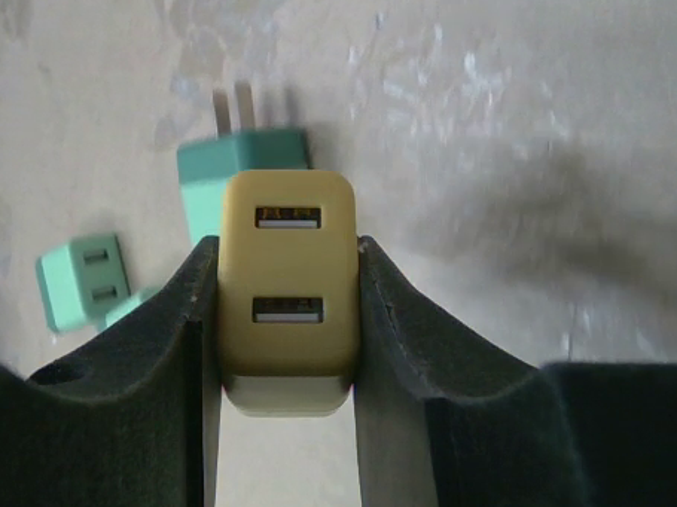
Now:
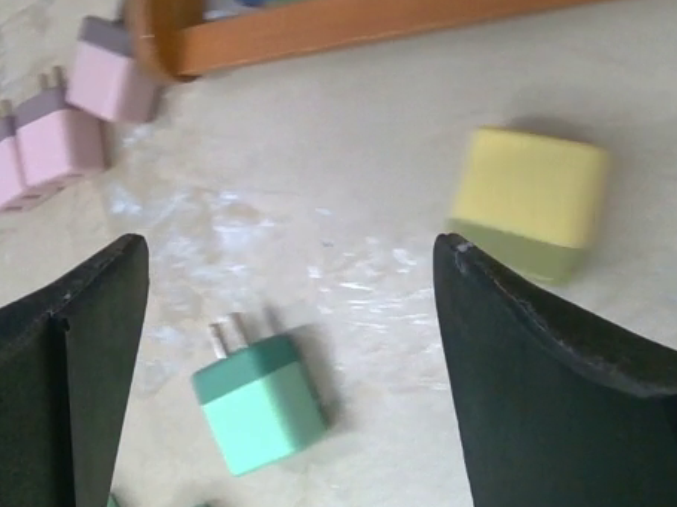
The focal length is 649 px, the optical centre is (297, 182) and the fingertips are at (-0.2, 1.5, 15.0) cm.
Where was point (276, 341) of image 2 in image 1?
[287, 135]
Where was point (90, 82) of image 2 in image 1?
out of view
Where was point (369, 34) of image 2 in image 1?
out of view
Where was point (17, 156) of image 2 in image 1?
out of view
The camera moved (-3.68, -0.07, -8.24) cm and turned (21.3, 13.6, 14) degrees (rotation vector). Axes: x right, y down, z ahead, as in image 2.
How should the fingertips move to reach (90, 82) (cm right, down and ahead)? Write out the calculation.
Same point in image 1: out of view, so can't triangulate
Estimated depth ≈ 31.4 cm
Right of the camera = (x − centre x) × depth ÷ focal length = (90 − 297) × 31.4 ÷ 649 = -10.0 cm
Down from the camera = (y − centre y) × depth ÷ focal length = (82 − 182) × 31.4 ÷ 649 = -4.8 cm
From the fingertips = (right, down, depth) − fingertips = (-10.0, -4.8, 31.4) − (-0.2, 1.5, 15.0) = (-9.8, -6.3, 16.4) cm
Between the fingers? no
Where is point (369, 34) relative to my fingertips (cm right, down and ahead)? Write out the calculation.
Same point in image 1: out of view, so can't triangulate
Estimated depth ≈ 23.6 cm
Right of the camera = (x − centre x) × depth ÷ focal length = (369 − 297) × 23.6 ÷ 649 = 2.6 cm
Down from the camera = (y − centre y) × depth ÷ focal length = (34 − 182) × 23.6 ÷ 649 = -5.4 cm
From the fingertips = (right, down, depth) − fingertips = (2.6, -5.4, 23.6) − (-0.2, 1.5, 15.0) = (2.8, -6.9, 8.6) cm
Between the fingers? no
